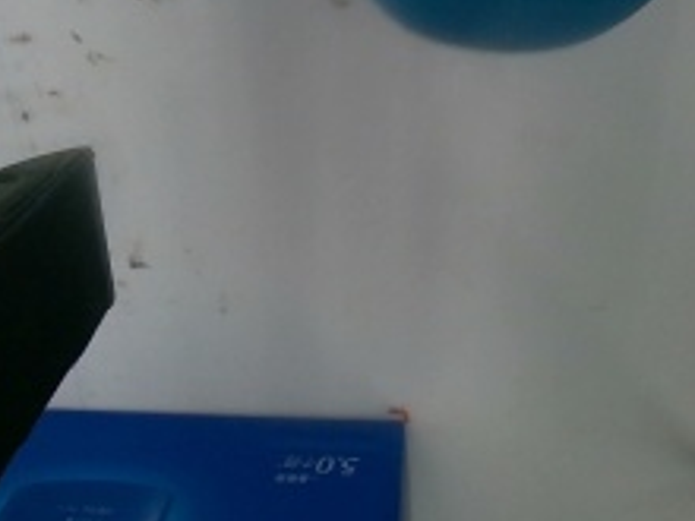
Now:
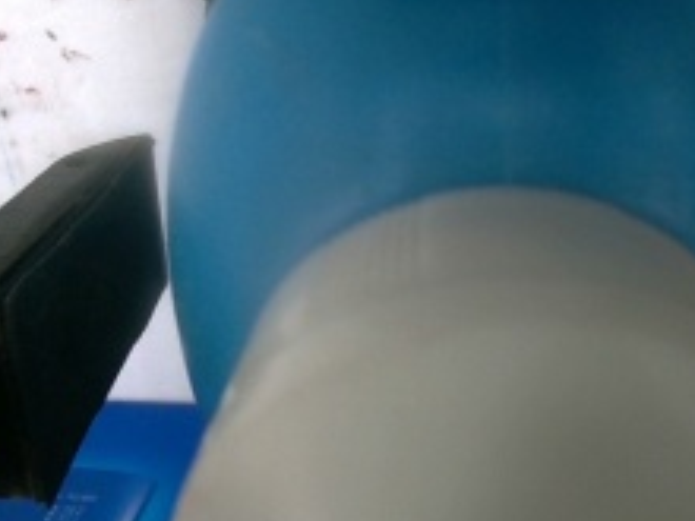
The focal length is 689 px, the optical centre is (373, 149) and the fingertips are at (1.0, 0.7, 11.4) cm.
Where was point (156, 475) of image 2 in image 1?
[171, 488]
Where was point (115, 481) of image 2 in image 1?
[134, 494]
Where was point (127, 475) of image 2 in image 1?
[142, 487]
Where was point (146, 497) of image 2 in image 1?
[163, 511]
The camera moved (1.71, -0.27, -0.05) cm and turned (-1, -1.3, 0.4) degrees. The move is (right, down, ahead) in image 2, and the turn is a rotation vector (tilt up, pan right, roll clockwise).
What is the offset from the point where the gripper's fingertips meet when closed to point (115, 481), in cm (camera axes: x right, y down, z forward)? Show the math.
Match in image 1: (134, 494)
Lens distortion: small
Without the rotation = (134, 494) rotated by (1, 1.3, -0.4) degrees = (156, 478)
Parallax in x = 156 - 115 = 41 px
Pixels from centre = 156 - 373 = -217 px
Depth = (focal length * move right - pixels from centre * move ahead) / parallax = (689 * 1.71 - (-217) * (-0.05)) / 41 = (1178.19 - 10.85) / 41 = 1167.34 / 41 = 28.5 cm
Right of the camera ~ -10.8 cm
Down from the camera ~ 13.9 cm
From the fingertips = (right, down, depth) - fingertips = (-10.8, 13.9, 28.5) - (1.0, 0.7, 11.4) = (-11.8, 13.2, 17.1) cm
Would closing now pinch that exact spot? no
